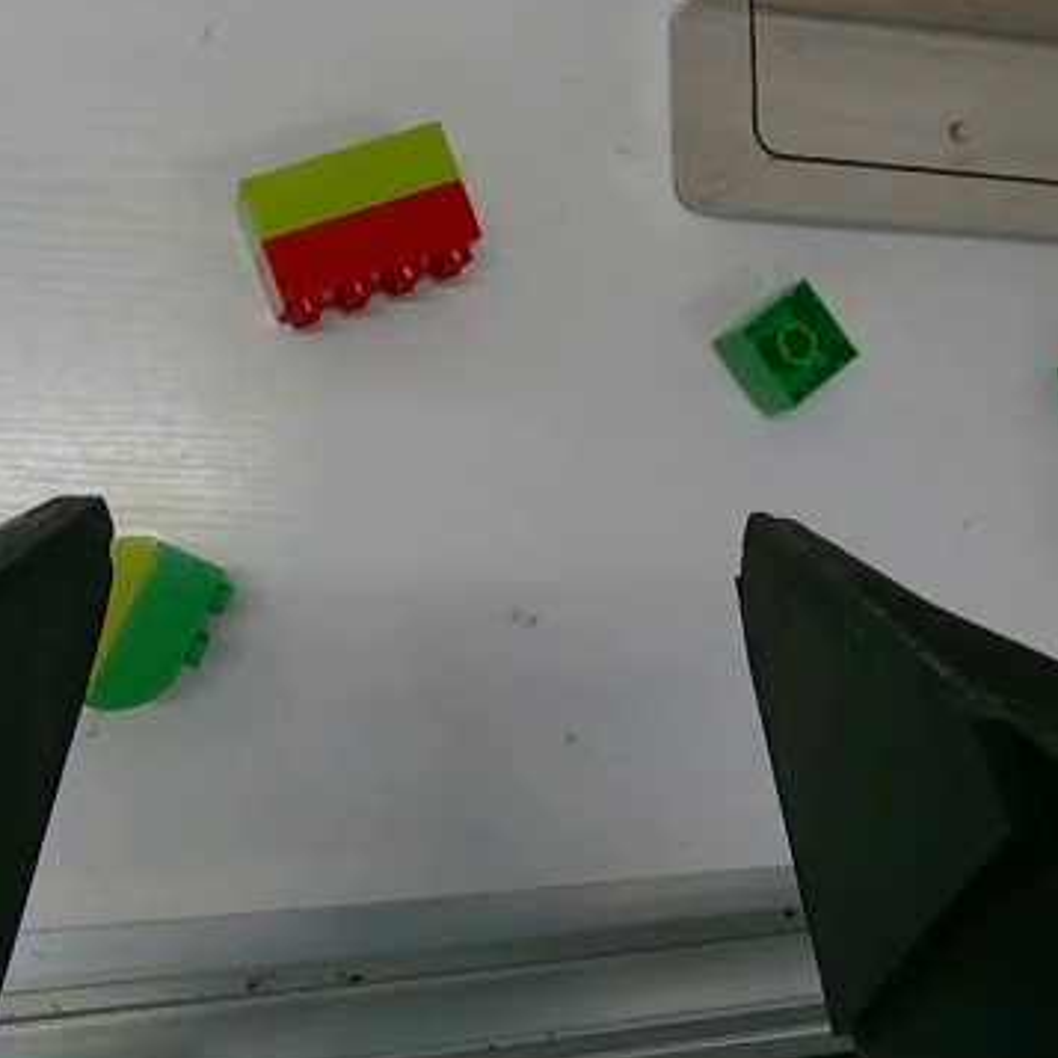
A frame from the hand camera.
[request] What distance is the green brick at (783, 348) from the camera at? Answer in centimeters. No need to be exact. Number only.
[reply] 39
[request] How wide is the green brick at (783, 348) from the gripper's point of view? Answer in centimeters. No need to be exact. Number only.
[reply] 4
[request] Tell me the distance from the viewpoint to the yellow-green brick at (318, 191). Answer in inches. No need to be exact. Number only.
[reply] 13
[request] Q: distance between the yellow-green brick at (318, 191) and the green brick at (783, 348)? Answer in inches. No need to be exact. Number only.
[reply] 6
